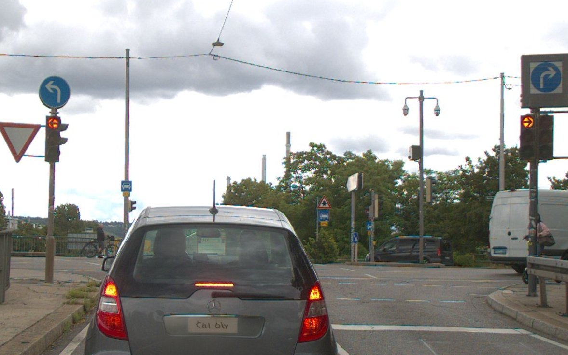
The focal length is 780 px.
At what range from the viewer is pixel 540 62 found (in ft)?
52.4

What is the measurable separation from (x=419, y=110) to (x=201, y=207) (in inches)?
1002

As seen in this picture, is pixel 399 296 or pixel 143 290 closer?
pixel 143 290

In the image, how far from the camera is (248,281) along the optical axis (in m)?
5.37

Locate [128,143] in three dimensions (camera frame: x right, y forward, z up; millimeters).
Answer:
(-9206, 45880, 1953)

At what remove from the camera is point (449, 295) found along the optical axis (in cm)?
1706

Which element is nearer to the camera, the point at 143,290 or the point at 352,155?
the point at 143,290

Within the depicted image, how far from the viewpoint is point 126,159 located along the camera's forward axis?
45.7m

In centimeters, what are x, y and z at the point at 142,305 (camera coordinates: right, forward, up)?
(-91, 494, -78)

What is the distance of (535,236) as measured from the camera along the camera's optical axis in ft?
64.8

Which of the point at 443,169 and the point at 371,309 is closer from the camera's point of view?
the point at 371,309

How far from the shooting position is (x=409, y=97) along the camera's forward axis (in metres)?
30.2

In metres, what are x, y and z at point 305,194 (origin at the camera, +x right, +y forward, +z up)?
(2.04, 73.86, -1.53)

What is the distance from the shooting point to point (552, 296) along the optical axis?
15.5m

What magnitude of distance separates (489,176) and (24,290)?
42353mm

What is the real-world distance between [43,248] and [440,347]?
110 feet

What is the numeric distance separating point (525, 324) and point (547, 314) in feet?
1.34

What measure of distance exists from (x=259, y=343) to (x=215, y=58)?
32.8 metres

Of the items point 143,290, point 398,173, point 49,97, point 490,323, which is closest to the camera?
point 143,290

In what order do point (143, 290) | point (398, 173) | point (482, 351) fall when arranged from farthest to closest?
point (398, 173) > point (482, 351) > point (143, 290)

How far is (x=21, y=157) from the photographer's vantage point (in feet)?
48.3

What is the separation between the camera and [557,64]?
52.3ft

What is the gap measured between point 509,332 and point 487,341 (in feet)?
3.83
